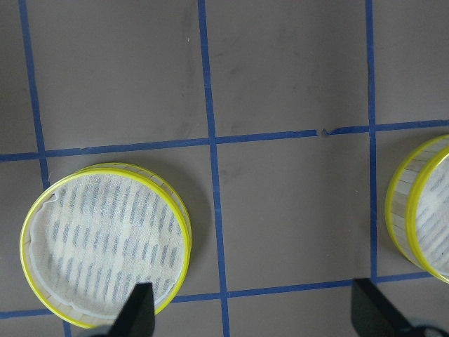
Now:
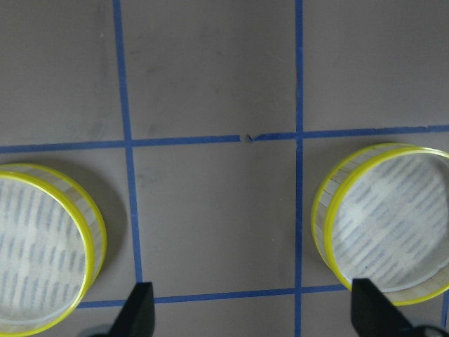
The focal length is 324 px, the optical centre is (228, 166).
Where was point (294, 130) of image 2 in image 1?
[367, 124]
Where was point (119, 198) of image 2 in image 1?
[204, 193]
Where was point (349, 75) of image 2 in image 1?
[417, 70]
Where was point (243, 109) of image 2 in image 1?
[319, 105]
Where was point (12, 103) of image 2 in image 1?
[105, 107]
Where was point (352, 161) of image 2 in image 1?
[426, 150]
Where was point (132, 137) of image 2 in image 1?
[216, 135]
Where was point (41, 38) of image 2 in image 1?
[134, 46]
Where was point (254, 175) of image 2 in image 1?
[330, 168]
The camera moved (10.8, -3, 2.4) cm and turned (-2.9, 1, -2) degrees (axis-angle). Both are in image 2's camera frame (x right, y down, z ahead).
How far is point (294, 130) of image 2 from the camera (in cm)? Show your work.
Same point in image 1: (367, 124)
Lens distortion: small
Without the rotation = (367, 124) rotated by (2.9, -1, 2) degrees = (363, 112)
Disparity in x = 363 - 294 = 69 px
Pixels from centre = 363 - 228 = 135 px
Depth = (focal length · move right - pixels from centre · move ahead) / disparity = (324 · 10.8 - 135 · 2.4) / 69 = (3499.2 - 324) / 69 = 3175.2 / 69 = 46.0 cm
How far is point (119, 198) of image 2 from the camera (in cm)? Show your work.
Same point in image 1: (204, 193)
Lens distortion: small
Without the rotation = (204, 193) rotated by (2.9, -1, 2) degrees = (198, 176)
Disparity in x = 198 - 119 = 79 px
Pixels from centre = 198 - 228 = -30 px
Depth = (focal length · move right - pixels from centre · move ahead) / disparity = (324 · 10.8 - (-30) · 2.4) / 79 = (3499.2 - (-72)) / 79 = 3571.2 / 79 = 45.2 cm
